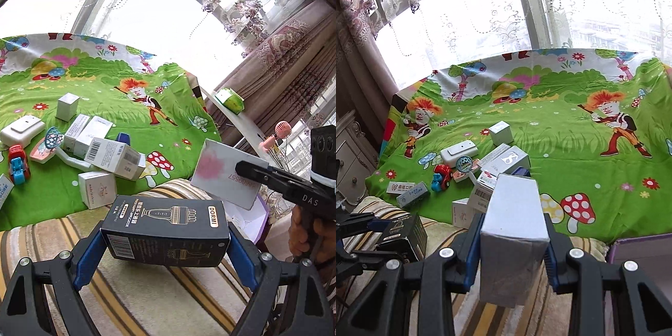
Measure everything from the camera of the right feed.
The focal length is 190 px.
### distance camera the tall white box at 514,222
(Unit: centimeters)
About 9.6 cm

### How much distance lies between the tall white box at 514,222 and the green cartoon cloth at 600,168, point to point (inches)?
About 10.9 in

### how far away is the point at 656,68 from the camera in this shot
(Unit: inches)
About 12.5 in

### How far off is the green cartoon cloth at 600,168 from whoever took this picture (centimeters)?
About 31.1 cm

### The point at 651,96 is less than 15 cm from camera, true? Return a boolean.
False

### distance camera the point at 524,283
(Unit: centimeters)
About 9.2 cm

